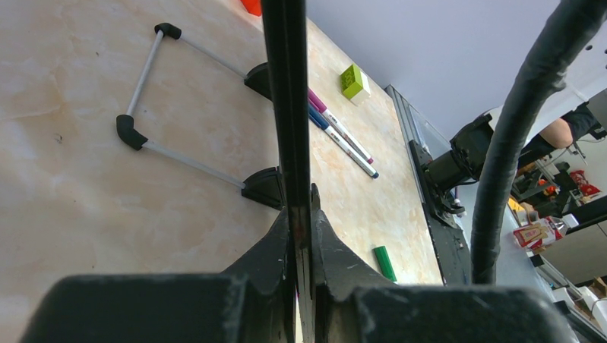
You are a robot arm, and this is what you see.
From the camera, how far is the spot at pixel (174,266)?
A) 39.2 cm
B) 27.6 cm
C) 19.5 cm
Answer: C)
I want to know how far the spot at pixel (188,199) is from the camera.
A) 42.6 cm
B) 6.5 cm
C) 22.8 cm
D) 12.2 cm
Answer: C)
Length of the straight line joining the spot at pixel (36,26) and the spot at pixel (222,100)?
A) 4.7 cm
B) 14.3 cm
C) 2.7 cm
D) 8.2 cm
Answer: B)
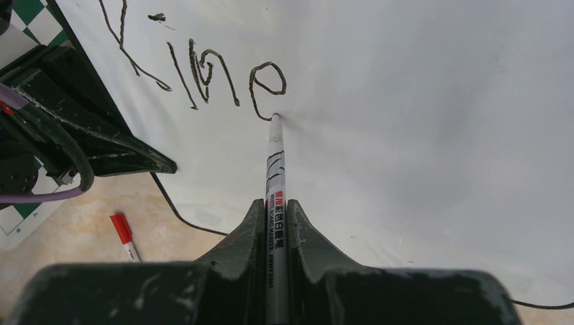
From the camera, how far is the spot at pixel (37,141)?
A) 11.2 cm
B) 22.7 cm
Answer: B)
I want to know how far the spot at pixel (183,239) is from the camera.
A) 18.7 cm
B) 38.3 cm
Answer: B)
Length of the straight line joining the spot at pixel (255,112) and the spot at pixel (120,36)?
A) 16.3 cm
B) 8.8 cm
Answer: B)
